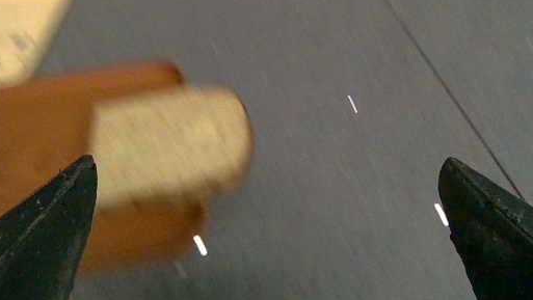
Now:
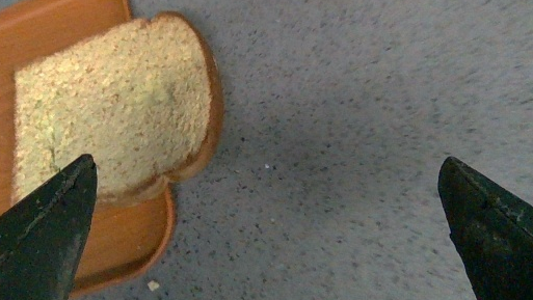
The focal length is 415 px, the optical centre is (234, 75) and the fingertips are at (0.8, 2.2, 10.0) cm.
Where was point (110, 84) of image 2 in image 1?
[175, 124]
